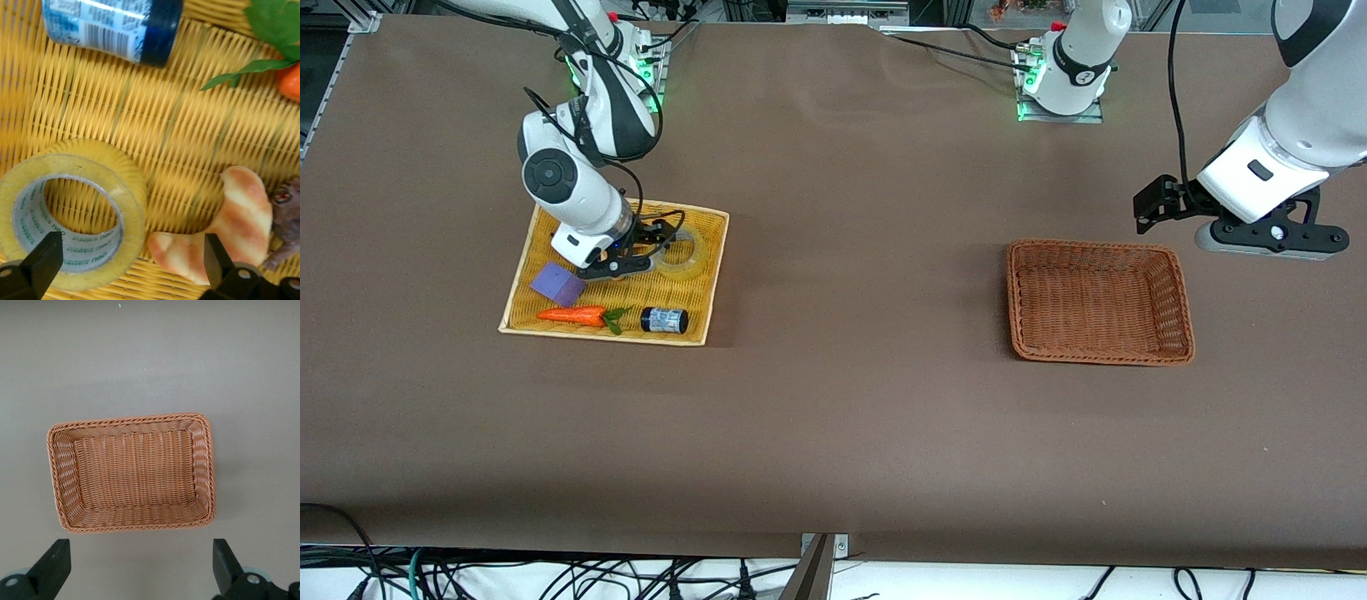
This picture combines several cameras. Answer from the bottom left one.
How far into the scene is the brown basket at 130,472, counting from the camera?
[A] 51.8 inches
[B] 78.9 inches
[C] 22.3 inches
[D] 34.0 inches
C
I'm trying to tell which is farther from the camera, pixel 47,347 or pixel 263,584.
[A] pixel 263,584
[B] pixel 47,347
B
Could you work out the distance between the brown basket at 130,472 and pixel 111,587?
[A] 12.1 inches
[B] 6.0 inches
[C] 50.2 inches
[D] 24.7 inches
A
What's the distance from my viewpoint to pixel 25,378?
[A] 22.2 inches
[B] 34.5 inches
A
50 inches: is pixel 19,505 farther than that from the camera?
[A] No
[B] Yes
A
Between pixel 207,462 and pixel 111,587, which is at greater depth?
[A] pixel 207,462
[B] pixel 111,587
B
